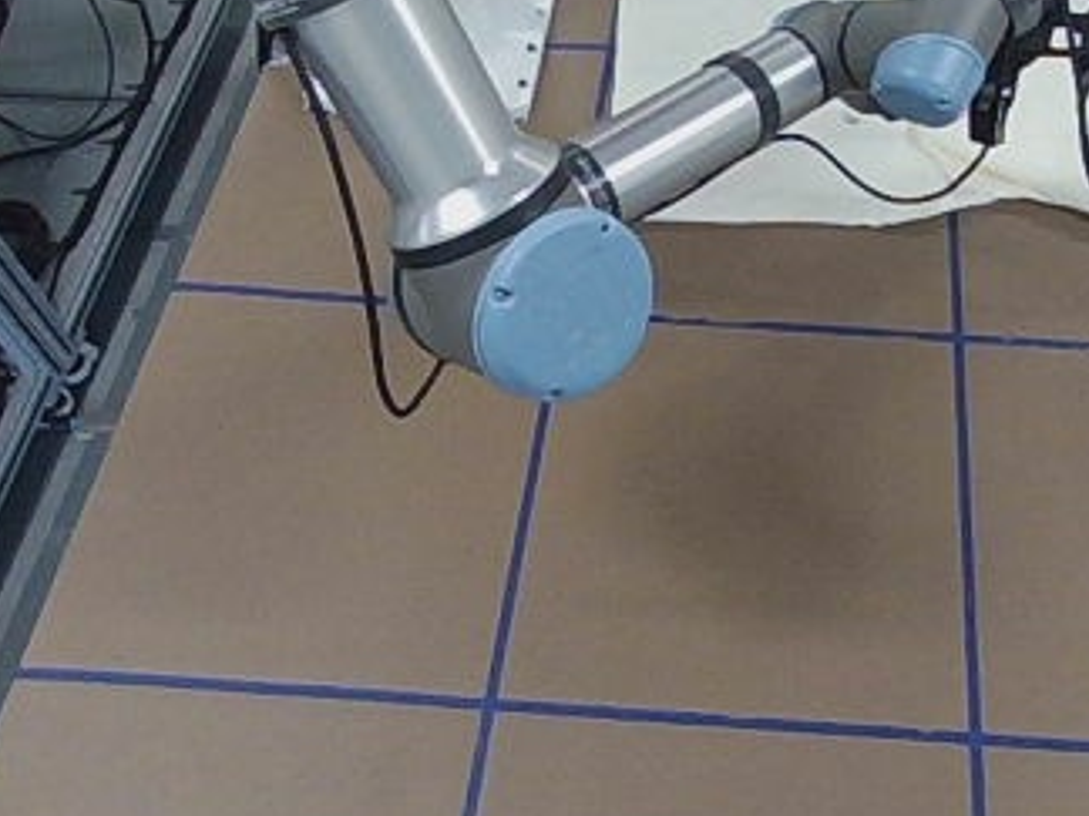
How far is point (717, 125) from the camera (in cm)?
95.0
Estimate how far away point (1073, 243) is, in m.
1.314
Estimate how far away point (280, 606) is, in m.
1.073
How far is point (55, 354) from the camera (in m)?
2.132
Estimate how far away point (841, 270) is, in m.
1.291
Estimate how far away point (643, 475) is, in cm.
114.7
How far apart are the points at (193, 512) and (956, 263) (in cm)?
78.0
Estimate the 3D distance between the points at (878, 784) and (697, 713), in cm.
15.6
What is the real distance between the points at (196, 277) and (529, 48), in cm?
45.7
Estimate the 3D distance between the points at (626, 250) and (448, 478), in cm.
49.4
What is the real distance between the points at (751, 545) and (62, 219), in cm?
177.2
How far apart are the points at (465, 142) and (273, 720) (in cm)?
57.8
